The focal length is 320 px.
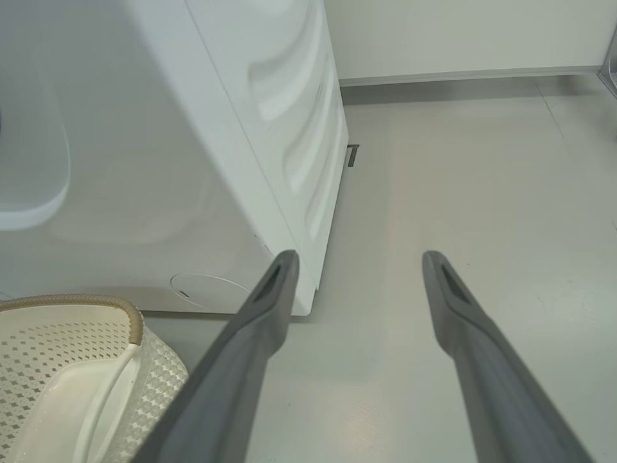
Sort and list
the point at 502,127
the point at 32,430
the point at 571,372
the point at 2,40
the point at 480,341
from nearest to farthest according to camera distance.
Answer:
the point at 480,341
the point at 2,40
the point at 571,372
the point at 32,430
the point at 502,127

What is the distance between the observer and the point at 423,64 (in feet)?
2.155

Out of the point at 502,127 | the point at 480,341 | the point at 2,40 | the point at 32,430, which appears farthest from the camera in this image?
the point at 502,127

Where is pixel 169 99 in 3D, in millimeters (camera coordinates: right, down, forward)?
(-83, -79, 197)

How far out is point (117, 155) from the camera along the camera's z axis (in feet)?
0.790

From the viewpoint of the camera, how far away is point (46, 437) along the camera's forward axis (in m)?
0.415

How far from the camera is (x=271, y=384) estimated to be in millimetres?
390

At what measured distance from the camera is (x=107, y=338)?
0.429 m

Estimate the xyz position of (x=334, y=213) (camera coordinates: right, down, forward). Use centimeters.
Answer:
(4.7, -3.1, 56.4)

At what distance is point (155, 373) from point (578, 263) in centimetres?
53.9

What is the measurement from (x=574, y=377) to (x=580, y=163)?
394 mm

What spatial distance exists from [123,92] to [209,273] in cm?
20.8

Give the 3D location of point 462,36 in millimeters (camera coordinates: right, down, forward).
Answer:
(310, -396, 594)

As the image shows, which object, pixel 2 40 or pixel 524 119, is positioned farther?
pixel 524 119

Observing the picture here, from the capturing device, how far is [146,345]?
335 mm

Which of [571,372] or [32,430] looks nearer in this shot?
[571,372]

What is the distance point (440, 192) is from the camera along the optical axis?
21.02 inches

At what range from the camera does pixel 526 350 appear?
0.336m

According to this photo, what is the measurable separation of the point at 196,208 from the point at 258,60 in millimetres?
147

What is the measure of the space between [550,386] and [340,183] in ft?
1.482

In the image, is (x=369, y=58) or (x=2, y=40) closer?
(x=2, y=40)

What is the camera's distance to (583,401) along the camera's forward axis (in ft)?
0.945

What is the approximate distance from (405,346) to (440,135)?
46.6 centimetres
